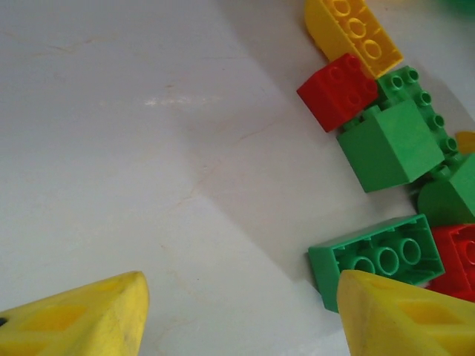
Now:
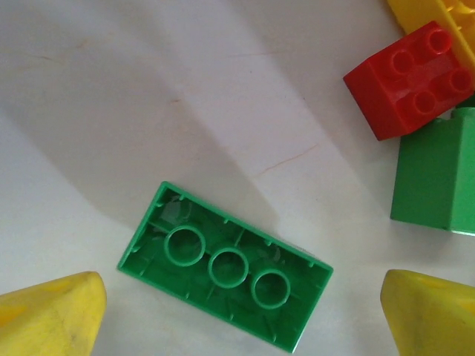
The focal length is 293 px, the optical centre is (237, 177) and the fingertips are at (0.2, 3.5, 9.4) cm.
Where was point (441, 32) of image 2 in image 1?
[354, 58]
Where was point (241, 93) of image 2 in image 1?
[219, 84]
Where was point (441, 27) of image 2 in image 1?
[352, 55]
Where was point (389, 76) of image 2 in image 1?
[330, 82]
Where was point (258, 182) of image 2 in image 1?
[236, 147]
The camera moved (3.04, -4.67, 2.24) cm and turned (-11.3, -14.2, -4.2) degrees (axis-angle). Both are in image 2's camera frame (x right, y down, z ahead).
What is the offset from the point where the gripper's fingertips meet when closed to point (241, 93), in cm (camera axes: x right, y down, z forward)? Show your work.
Match in image 1: (219, 84)
Lens distortion: small
Without the rotation = (219, 84) rotated by (11.3, 14.2, 4.2) degrees = (304, 14)
Disparity in y = 14 - 93 = -79 px
Pixels from centre = 14 - 177 = -163 px
Depth = (focal length × move down - pixels from centre × move ahead) / disparity = (293 × (-4.67) - (-163) × 2.24) / (-79) = (-1368.31 - (-365.12)) / (-79) = -1003.19 / (-79) = 12.7 cm
Right of the camera = (x - centre x) × depth / focal length = (241 - 237) × 12.7 / 293 = 0.2 cm
Down from the camera = (y - centre y) × depth / focal length = (93 - 177) × 12.7 / 293 = -3.6 cm
Offset = (right, down, depth) - fingertips = (0.2, -3.6, 12.7) - (0.2, 3.5, 9.4) = (0.0, -7.1, 3.3) cm
Is that point where the fingertips would close? no
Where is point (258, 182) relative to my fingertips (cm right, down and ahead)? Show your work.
Match in image 1: (236, 147)
Lens distortion: small
Without the rotation = (236, 147) rotated by (11.3, 14.2, 4.2) degrees = (316, 87)
Disparity in y = 87 - 182 = -95 px
Pixels from centre = 87 - 177 = -90 px
Depth = (focal length × move down - pixels from centre × move ahead) / disparity = (293 × (-4.67) - (-90) × 2.24) / (-95) = (-1368.31 - (-201.6)) / (-95) = -1166.71 / (-95) = 12.3 cm
Right of the camera = (x - centre x) × depth / focal length = (258 - 237) × 12.3 / 293 = 0.9 cm
Down from the camera = (y - centre y) × depth / focal length = (182 - 177) × 12.3 / 293 = 0.2 cm
Offset = (right, down, depth) - fingertips = (0.9, 0.2, 12.3) - (0.2, 3.5, 9.4) = (0.7, -3.3, 2.9) cm
Is that point where the fingertips would close? no
